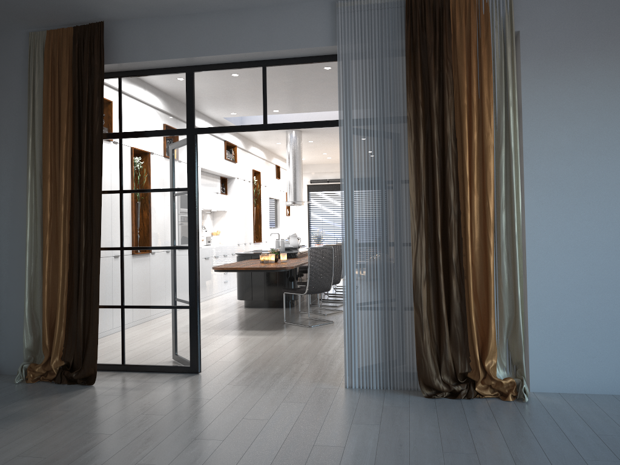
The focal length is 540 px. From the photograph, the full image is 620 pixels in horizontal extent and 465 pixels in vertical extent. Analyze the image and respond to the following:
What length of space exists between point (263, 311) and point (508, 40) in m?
5.50

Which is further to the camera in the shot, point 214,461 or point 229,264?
point 229,264

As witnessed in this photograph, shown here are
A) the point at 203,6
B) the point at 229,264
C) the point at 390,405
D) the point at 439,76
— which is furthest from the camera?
the point at 229,264

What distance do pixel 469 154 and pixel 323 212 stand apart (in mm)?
13611

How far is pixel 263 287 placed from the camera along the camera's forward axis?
8.47 meters

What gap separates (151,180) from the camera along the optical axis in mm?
4798

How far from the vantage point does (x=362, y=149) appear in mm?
4192

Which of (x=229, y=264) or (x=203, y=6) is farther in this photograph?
(x=229, y=264)

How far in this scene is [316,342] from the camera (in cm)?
586

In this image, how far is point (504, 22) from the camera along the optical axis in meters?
4.02

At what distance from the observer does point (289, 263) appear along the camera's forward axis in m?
7.26

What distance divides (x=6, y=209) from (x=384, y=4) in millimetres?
3714

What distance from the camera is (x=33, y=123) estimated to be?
15.5ft

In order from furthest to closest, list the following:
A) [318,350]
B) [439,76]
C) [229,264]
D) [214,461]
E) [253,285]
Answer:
[253,285] → [229,264] → [318,350] → [439,76] → [214,461]

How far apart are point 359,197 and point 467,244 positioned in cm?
88

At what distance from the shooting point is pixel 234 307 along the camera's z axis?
8.74 metres

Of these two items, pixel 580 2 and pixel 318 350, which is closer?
pixel 580 2

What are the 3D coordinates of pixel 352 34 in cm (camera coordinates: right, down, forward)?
(33, -145, 424)

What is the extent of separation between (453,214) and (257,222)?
967 centimetres

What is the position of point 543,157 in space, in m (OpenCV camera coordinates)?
(1.74, -0.46, 3.99)

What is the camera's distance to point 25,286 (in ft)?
15.1

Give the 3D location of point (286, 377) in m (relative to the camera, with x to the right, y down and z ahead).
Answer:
(-0.20, 1.34, 4.51)

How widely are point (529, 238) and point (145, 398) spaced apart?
122 inches
